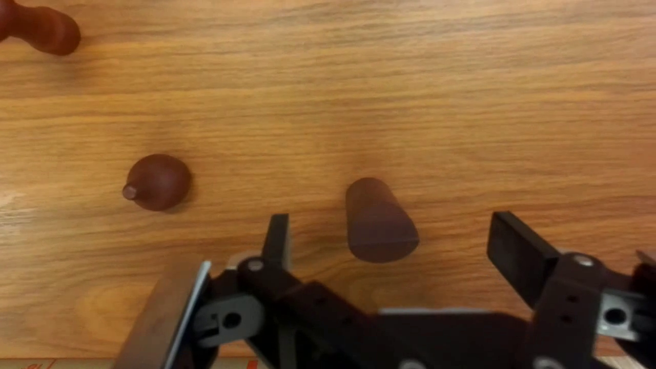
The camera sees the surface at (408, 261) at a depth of twenty-four centimetres.
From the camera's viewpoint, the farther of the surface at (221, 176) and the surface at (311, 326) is the surface at (221, 176).
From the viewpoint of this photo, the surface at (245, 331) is eleven centimetres away.
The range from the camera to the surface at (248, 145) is twenty-three centimetres.
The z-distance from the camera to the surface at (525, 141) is twenty-two centimetres.
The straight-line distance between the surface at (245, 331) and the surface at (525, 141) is nineteen centimetres.
